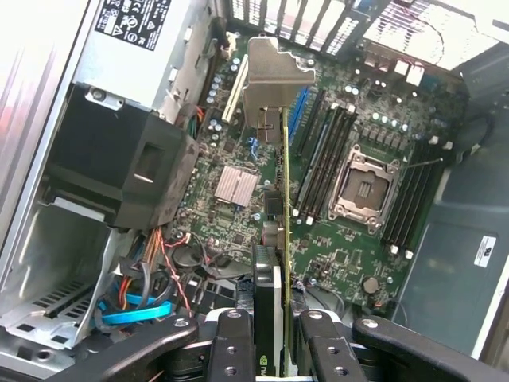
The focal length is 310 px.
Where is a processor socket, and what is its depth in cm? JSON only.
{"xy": [364, 187], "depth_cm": 40.3}
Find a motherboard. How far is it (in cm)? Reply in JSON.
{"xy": [371, 134], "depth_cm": 40.1}
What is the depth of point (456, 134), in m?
0.402
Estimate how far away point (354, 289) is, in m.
0.408
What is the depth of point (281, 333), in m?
0.125
